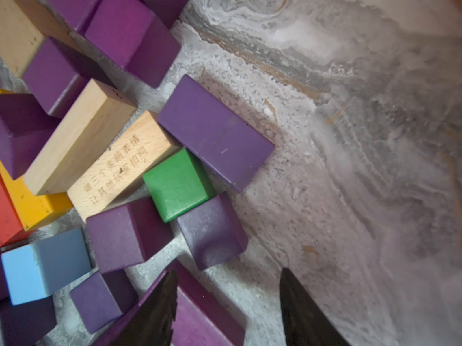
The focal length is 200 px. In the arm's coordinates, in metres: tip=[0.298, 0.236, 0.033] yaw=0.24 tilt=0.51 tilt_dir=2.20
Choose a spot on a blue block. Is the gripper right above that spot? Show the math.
Blue block: at (44, 263)
Going straight down, the gripper lands at: (234, 260)
Offset right in the image ~ -0.107 m
Offset up in the image ~ -0.002 m
Image right, in the arm's axes = (cos(yaw), sin(yaw)) = (cos(0.24), sin(0.24)) = (0.971, 0.238)
Image up, in the arm's axes = (-sin(yaw), cos(yaw)) = (-0.238, 0.971)
Move = offset right * image right + offset up * image up = -0.107 * (0.971, 0.238) + (-0.002) * (-0.238, 0.971) = (-0.103, -0.027) m
Target = tip + move = (0.298, 0.236) + (-0.103, -0.027) = (0.195, 0.209) m
Distance to move = sqrt((-0.103)**2 + (-0.027)**2) = 0.106 m
Lined up (within 0.02 m)? 0.106 >= 0.02, so no
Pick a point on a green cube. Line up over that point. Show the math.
Green cube: at (178, 184)
Going straight down, the gripper lands at: (234, 260)
Offset right in the image ~ -0.029 m
Offset up in the image ~ 0.043 m
Image right, in the arm's axes = (cos(yaw), sin(yaw)) = (cos(0.24), sin(0.24)) = (0.971, 0.238)
Image up, in the arm's axes = (-sin(yaw), cos(yaw)) = (-0.238, 0.971)
Move = offset right * image right + offset up * image up = -0.029 * (0.971, 0.238) + 0.043 * (-0.238, 0.971) = (-0.038, 0.035) m
Target = tip + move = (0.298, 0.236) + (-0.038, 0.035) = (0.260, 0.271) m
Distance to move = sqrt((-0.038)**2 + 0.035**2) = 0.052 m
Lined up already (within 0.02 m)? 0.052 >= 0.02, so no
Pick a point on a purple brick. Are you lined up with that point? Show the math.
Purple brick: at (203, 317)
Going straight down, the gripper lands at: (234, 260)
Offset right in the image ~ -0.014 m
Offset up in the image ~ -0.025 m
Image right, in the arm's axes = (cos(yaw), sin(yaw)) = (cos(0.24), sin(0.24)) = (0.971, 0.238)
Image up, in the arm's axes = (-sin(yaw), cos(yaw)) = (-0.238, 0.971)
Move = offset right * image right + offset up * image up = -0.014 * (0.971, 0.238) + (-0.025) * (-0.238, 0.971) = (-0.008, -0.028) m
Target = tip + move = (0.298, 0.236) + (-0.008, -0.028) = (0.290, 0.208) m
Distance to move = sqrt((-0.008)**2 + (-0.028)**2) = 0.029 m
Lined up (within 0.02 m)? 0.029 >= 0.02, so no
